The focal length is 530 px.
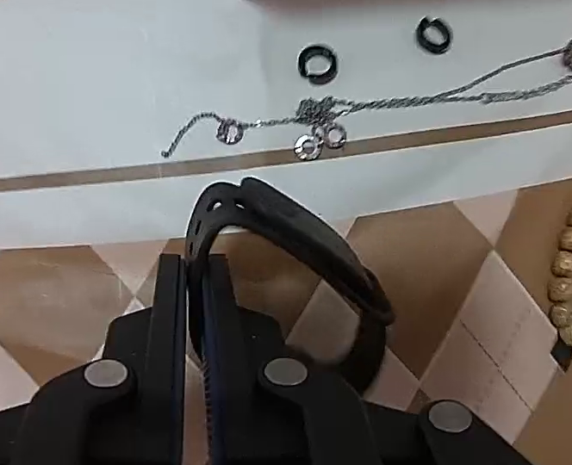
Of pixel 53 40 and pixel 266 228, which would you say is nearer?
pixel 266 228

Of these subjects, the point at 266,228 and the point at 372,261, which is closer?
the point at 266,228

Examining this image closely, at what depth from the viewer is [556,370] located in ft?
0.586

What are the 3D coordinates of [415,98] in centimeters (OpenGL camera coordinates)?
(4.6, 4.4, -17.5)

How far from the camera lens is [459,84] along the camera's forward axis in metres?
0.177

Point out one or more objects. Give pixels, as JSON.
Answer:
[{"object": "black band", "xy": [293, 248]}, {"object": "thin silver chain", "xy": [395, 102]}]

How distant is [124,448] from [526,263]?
0.153 m

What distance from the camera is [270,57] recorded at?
172 millimetres

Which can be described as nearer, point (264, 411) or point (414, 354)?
point (264, 411)

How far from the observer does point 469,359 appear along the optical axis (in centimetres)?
17.6

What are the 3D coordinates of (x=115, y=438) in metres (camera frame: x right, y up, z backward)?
(-0.025, -0.033, -0.075)

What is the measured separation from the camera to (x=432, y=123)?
0.578ft

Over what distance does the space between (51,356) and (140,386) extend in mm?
97

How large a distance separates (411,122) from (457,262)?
0.050 m

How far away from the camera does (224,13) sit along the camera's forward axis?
171mm

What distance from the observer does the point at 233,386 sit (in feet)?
0.279

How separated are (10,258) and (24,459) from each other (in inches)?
4.71

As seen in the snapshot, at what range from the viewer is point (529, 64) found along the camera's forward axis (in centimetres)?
18.0
